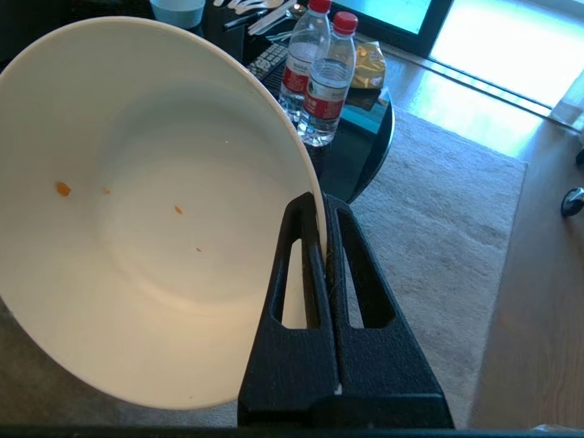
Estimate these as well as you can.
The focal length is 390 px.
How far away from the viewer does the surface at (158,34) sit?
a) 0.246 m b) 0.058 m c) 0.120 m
c)
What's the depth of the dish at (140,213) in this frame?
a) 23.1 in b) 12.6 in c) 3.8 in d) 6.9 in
d)
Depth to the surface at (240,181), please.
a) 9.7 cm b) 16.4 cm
b)
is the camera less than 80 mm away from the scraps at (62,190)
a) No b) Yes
a)
